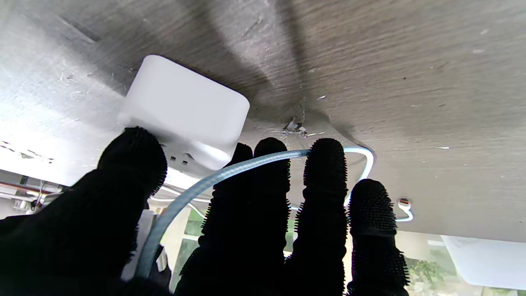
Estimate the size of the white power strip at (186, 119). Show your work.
Actual size ≈ 4.4 cm
Edge pixels: (128, 92), (236, 143)
Apparent size = sqrt((236 - 128)^2 + (143 - 92)^2) = 119 px
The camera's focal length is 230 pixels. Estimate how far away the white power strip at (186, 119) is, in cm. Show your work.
Depth = focal length * actual size / apparent size = 230 * 4.4 / 119 = 8.5 cm
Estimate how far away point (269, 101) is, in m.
0.108
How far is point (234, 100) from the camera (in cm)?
9.7
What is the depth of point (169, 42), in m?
0.083
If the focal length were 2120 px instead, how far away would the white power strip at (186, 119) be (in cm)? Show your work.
Depth = focal length * actual size / apparent size = 2120 * 4.4 / 119 = 78.4 cm
